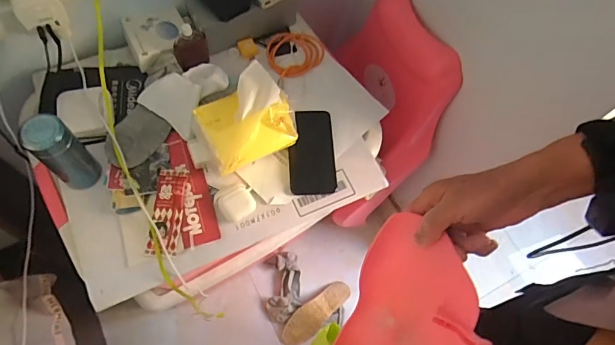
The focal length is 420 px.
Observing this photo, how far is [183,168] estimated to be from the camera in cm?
65.3

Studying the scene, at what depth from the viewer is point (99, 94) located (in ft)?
2.16

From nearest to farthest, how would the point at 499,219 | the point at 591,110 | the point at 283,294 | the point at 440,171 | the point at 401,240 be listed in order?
1. the point at 499,219
2. the point at 401,240
3. the point at 591,110
4. the point at 440,171
5. the point at 283,294

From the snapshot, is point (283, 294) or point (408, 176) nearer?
point (408, 176)

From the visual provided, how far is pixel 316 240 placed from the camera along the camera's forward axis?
1.25 m

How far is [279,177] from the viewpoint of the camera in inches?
26.84

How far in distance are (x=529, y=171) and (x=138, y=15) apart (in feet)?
2.23

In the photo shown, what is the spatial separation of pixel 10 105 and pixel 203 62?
327 millimetres

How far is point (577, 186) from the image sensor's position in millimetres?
388

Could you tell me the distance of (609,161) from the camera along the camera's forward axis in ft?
1.18

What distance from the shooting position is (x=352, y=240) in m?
1.26

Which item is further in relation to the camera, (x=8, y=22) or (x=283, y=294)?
(x=283, y=294)

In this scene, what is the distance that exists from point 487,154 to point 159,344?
3.021ft

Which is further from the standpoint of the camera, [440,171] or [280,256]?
[280,256]

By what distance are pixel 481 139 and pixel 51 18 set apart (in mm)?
787

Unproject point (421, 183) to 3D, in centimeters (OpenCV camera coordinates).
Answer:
(26.6, 2.5, 97.0)

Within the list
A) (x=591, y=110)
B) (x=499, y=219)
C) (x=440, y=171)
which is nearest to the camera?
(x=499, y=219)

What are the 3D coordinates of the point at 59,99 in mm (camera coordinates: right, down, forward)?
(-390, -115, 654)

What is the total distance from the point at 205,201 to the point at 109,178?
150 millimetres

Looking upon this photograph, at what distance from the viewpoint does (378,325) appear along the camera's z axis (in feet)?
1.62

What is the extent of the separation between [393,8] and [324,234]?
0.69 m

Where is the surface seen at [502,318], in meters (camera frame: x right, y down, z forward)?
(0.310, 0.232, 0.660)

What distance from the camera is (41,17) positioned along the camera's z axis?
1.886ft
